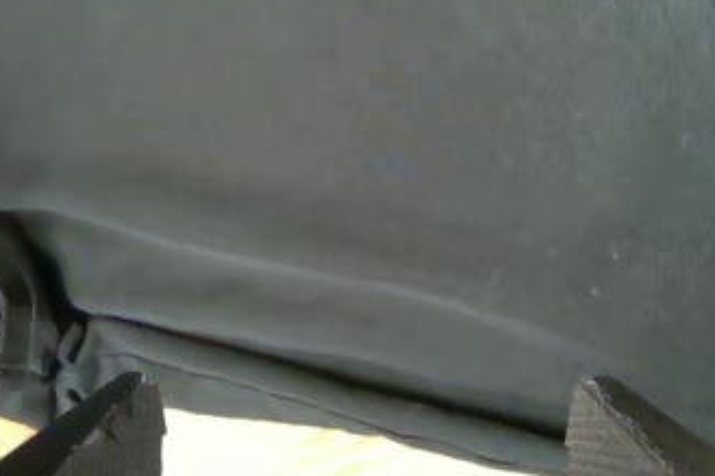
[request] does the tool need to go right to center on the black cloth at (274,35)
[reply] no
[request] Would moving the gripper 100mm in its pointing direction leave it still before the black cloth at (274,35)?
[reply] yes
